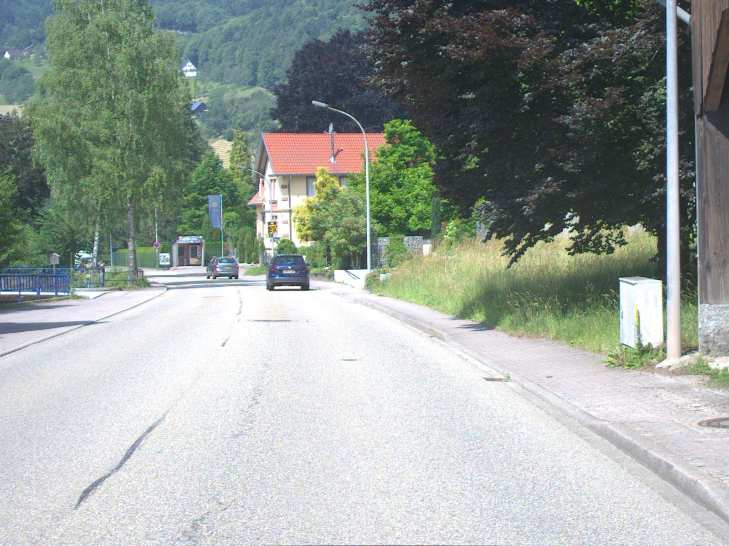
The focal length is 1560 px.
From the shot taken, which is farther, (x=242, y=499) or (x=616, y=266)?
(x=616, y=266)

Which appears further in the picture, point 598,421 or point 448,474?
point 598,421

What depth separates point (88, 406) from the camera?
15191 millimetres

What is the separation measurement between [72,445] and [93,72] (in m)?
66.8

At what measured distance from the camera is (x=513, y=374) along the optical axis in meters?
19.1

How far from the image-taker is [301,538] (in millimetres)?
8148

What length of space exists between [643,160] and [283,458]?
12.9m

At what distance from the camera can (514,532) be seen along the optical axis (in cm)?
839

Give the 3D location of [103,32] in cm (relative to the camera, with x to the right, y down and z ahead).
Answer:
(-1254, -1147, 7500)

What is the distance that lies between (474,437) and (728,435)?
2.12m

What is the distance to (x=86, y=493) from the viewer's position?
31.4 ft

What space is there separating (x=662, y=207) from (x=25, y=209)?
113 feet

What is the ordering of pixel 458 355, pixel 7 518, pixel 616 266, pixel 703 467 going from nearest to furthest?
pixel 7 518
pixel 703 467
pixel 458 355
pixel 616 266

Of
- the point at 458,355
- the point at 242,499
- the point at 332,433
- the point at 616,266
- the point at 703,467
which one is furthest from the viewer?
the point at 616,266

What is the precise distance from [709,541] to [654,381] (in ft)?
27.1

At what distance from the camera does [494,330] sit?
26745mm

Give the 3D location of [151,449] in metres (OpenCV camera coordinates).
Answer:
(-1.59, 1.31, 11.61)

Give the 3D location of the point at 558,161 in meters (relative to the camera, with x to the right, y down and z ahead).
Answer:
(2.94, -1.68, 23.59)

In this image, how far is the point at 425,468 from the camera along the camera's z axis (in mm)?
10731

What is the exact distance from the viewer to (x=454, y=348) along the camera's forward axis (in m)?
24.1

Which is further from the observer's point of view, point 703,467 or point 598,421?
point 598,421

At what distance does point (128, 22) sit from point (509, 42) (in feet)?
177

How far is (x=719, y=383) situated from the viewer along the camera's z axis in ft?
52.3
